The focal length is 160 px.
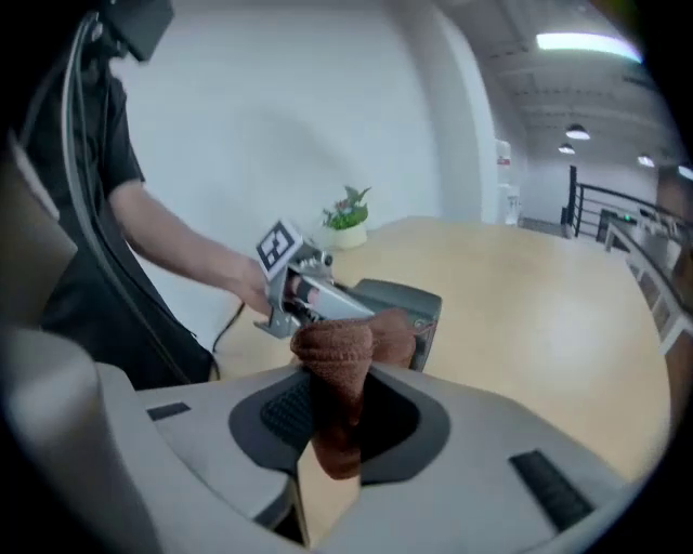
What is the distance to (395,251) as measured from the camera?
1.664ft

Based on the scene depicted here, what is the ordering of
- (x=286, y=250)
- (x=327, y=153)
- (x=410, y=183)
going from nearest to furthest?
(x=286, y=250)
(x=327, y=153)
(x=410, y=183)

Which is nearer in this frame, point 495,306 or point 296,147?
point 495,306

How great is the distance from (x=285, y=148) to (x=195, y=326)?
30.44 inches

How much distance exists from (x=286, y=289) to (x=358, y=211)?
488mm

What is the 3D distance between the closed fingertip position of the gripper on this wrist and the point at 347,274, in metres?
0.353

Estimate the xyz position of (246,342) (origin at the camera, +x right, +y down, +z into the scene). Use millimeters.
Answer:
(-217, 146, 315)

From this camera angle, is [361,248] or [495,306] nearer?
[495,306]

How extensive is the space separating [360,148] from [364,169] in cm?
10.2

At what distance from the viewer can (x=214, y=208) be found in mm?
476

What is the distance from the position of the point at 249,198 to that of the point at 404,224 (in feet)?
2.283

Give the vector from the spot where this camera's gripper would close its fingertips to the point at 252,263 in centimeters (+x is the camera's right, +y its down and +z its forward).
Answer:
(-12.4, -7.2, 10.7)

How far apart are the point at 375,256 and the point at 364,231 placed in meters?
0.184

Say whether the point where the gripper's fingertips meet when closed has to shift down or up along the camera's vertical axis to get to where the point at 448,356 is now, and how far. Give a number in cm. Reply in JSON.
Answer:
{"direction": "down", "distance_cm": 5.3}

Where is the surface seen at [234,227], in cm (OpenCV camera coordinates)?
(-41.3, -18.4, 53.1)

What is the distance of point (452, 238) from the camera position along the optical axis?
0.491 meters

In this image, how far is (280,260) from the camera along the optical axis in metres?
0.181

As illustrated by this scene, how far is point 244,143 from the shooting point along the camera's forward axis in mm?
442

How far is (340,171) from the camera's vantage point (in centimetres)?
64.7

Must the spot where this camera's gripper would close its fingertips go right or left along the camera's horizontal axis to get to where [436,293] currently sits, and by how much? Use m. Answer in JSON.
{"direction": "right", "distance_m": 0.186}

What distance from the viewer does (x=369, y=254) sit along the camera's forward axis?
1.757 feet

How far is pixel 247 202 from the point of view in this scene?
525 mm

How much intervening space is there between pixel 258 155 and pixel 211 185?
20.3 centimetres

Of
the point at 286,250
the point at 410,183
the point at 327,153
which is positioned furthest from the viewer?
the point at 410,183

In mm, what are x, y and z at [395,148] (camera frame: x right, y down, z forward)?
(279, -699, 735)

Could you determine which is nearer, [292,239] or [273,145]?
[292,239]

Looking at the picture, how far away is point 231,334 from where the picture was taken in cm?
35.2
